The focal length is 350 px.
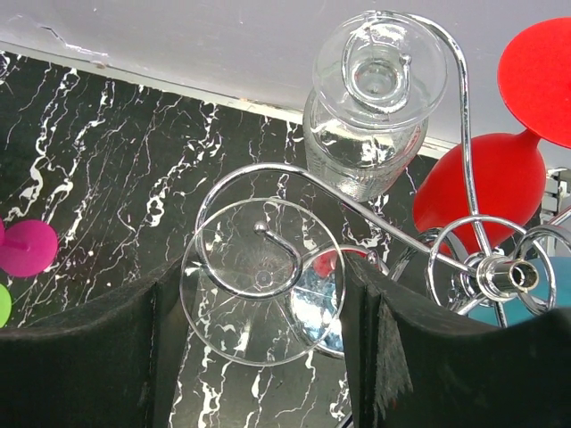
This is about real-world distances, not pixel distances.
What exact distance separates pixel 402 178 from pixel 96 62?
48.6cm

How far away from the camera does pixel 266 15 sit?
39.4cm

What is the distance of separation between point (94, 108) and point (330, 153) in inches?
17.98

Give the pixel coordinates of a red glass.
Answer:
(482, 192)

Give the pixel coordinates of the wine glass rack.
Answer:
(500, 276)

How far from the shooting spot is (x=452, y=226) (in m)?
0.157

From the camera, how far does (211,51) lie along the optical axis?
46.5 cm

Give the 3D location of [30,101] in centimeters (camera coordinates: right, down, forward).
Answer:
(-36.9, -16.8, 50.1)

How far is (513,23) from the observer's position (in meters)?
0.339

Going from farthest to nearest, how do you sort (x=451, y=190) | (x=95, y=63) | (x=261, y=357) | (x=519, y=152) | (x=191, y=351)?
1. (x=95, y=63)
2. (x=191, y=351)
3. (x=451, y=190)
4. (x=519, y=152)
5. (x=261, y=357)

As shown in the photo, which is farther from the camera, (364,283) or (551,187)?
(551,187)

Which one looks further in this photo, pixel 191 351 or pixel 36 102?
pixel 36 102

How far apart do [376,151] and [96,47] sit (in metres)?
0.513

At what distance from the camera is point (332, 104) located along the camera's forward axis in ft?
0.507

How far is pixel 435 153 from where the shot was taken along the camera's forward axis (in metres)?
0.520

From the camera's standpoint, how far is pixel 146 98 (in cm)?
51.4

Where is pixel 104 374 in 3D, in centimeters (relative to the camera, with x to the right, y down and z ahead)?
(-3.3, 2.9, 6.4)

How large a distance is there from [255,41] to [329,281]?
0.387m

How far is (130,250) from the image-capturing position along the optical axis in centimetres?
45.8
